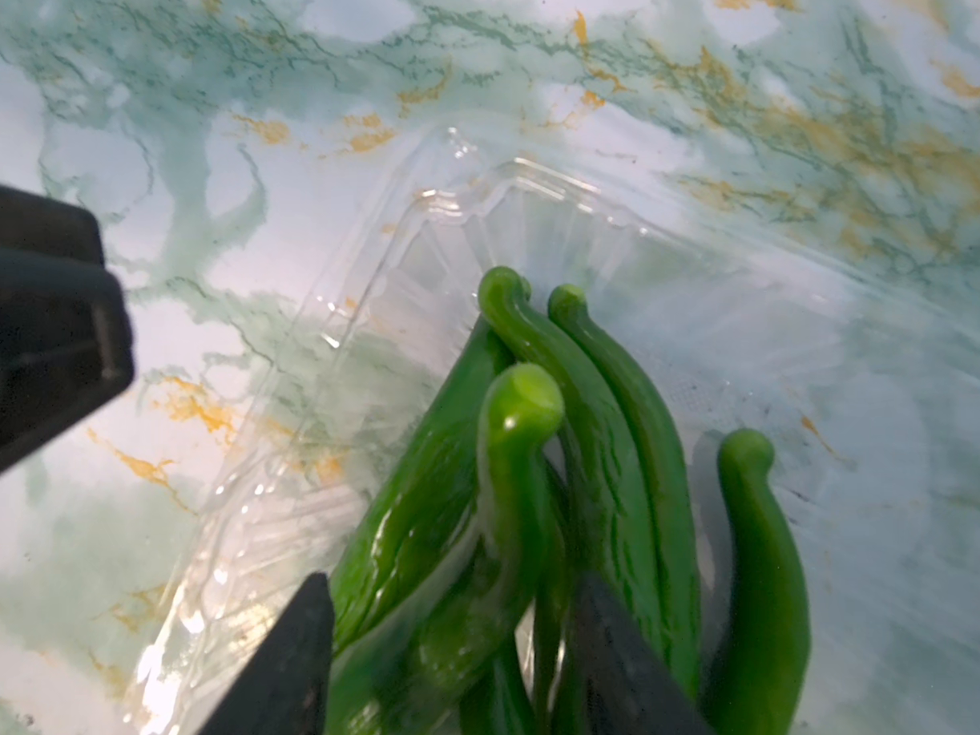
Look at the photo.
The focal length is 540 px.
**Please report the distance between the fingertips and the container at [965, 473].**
13.7 cm

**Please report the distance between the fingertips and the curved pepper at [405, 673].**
2.7 cm

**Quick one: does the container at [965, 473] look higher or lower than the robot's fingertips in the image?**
higher

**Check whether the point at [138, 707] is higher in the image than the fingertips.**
no

